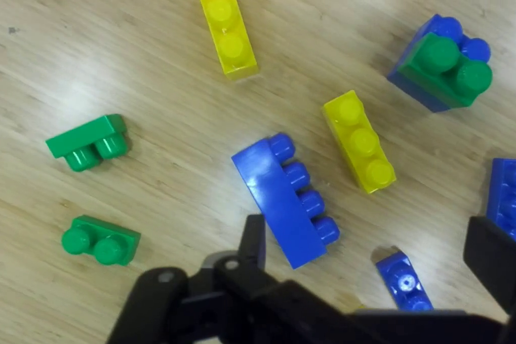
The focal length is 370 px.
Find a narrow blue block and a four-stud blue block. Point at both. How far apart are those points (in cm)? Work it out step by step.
Narrow blue block: at (403, 278), depth ≈ 36.3 cm
Four-stud blue block: at (281, 203), depth ≈ 35.9 cm
Offset in the image plane ≈ 14.0 cm
Depth offset = 36.3 − 35.9 = 0.4 cm
Distance = √(offset in the image plane² + depth offset²) = √(14.0² + 0.4²) = 14.0 cm
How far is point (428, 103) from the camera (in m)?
0.368
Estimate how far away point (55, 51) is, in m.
0.365
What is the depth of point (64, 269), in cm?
38.7
